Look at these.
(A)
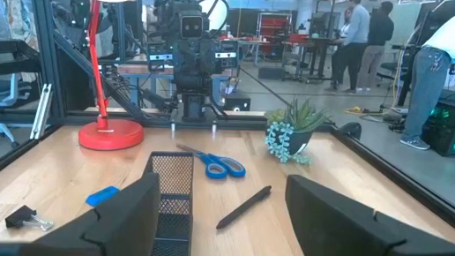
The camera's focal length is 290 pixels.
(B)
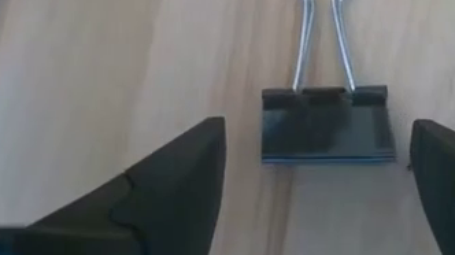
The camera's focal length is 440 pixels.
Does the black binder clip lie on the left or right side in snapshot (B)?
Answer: right
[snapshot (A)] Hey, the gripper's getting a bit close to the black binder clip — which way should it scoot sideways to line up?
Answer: left
